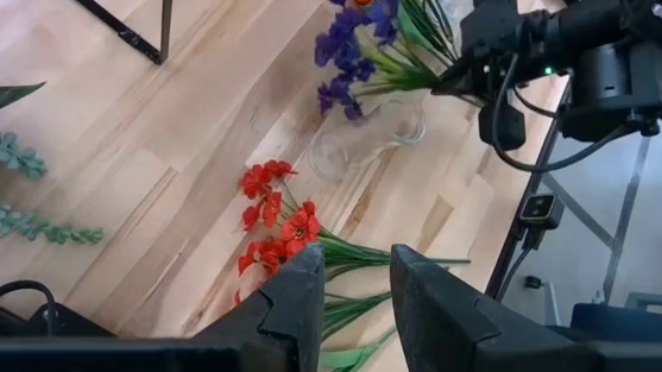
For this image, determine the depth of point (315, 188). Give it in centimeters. 44
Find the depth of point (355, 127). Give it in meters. 0.48
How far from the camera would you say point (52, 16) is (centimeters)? 35
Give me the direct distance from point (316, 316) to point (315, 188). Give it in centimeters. 36
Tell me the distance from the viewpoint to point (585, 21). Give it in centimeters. 34
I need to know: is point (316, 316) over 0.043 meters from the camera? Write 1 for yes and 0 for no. 1
